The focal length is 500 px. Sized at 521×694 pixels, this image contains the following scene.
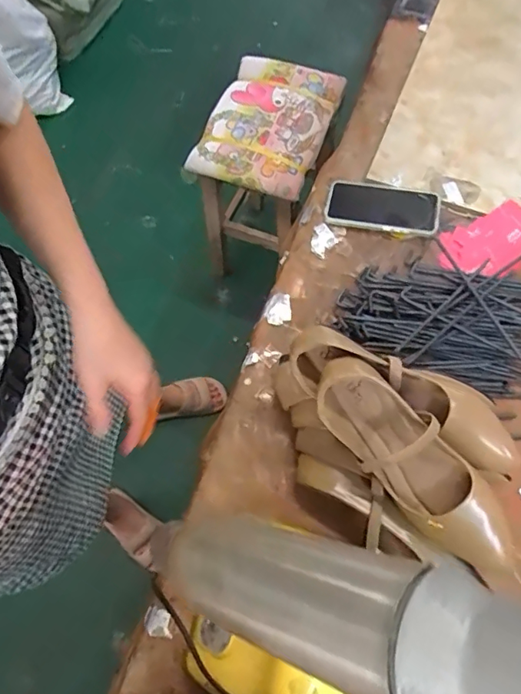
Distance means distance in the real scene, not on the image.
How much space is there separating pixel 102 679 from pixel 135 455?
552 millimetres

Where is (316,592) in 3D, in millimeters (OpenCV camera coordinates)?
(24, 108, 222)

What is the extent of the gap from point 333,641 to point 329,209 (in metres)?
0.65

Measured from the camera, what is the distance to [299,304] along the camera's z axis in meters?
0.73

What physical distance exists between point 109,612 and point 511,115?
1.21 meters

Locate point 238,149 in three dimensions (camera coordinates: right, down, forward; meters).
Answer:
(-0.045, -0.407, 1.038)

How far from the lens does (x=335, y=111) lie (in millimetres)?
1093

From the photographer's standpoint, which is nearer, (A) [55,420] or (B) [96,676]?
(A) [55,420]

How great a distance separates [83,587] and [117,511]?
7.20 inches

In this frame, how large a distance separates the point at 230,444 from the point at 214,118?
77.2 centimetres

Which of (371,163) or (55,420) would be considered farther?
(371,163)

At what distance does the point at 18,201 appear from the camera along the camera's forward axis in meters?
0.43

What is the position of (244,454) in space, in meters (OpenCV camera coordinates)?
(-0.020, 0.139, 0.650)

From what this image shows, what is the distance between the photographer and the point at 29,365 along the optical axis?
0.46 metres

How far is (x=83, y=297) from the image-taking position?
1.538ft

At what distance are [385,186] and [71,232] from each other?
19.69 inches

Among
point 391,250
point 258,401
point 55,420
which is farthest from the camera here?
point 391,250

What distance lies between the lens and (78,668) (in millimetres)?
1234

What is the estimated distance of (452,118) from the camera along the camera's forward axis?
82.7 cm

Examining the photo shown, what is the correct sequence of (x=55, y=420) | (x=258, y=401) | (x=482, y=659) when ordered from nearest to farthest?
(x=482, y=659), (x=55, y=420), (x=258, y=401)

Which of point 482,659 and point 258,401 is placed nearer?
point 482,659

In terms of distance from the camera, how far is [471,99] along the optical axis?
83.6 cm

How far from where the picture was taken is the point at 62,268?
0.46 meters
